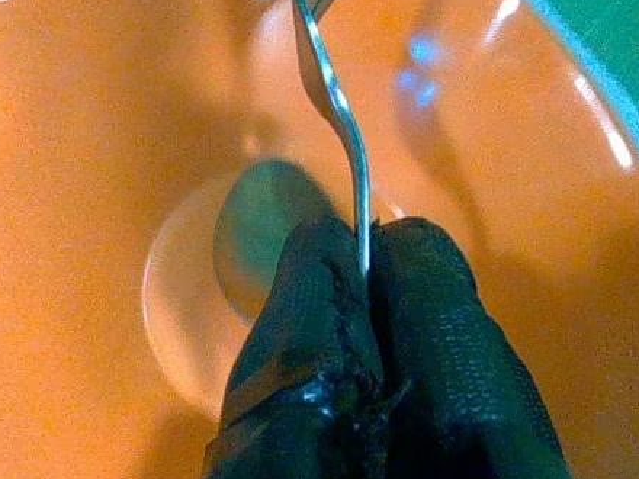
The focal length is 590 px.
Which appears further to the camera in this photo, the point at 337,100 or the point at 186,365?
the point at 186,365

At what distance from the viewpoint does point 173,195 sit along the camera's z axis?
0.577 ft

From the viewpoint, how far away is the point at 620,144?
0.184 metres

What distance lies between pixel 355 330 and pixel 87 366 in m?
0.113

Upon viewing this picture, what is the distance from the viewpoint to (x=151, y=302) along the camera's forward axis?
0.569ft

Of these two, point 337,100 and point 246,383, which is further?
point 337,100

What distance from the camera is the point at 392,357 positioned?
0.069 m

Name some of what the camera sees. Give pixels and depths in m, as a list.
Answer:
- fork (339,103): 0.102 m

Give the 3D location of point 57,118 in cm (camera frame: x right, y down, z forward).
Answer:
(-6.7, -3.1, 14.8)

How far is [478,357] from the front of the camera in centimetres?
6.5

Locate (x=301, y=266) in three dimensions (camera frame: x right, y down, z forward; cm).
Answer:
(-0.2, 0.3, 7.8)

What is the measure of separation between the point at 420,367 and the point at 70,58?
0.124 m

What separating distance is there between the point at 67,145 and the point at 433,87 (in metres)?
0.109

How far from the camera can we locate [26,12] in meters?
0.136

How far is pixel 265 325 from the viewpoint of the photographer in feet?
0.232

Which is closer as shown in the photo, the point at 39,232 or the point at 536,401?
the point at 536,401

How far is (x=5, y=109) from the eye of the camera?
14.0cm
